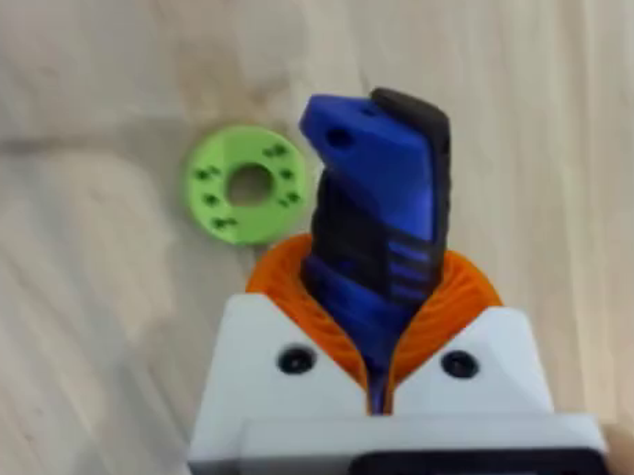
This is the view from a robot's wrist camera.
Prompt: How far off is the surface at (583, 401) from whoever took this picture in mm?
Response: 675

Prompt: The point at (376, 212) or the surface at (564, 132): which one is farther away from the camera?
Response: surface at (564, 132)

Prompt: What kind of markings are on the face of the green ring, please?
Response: Small dark marks around the hole

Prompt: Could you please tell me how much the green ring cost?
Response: I can't tell from the photo.

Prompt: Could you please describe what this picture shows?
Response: A white and orange gripper holds a blue and black object above a pale wooden surface, with a green ring-shaped object lying nearby.

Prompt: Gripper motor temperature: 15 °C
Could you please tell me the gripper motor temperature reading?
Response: The gripper motor temperature is 15 °C.

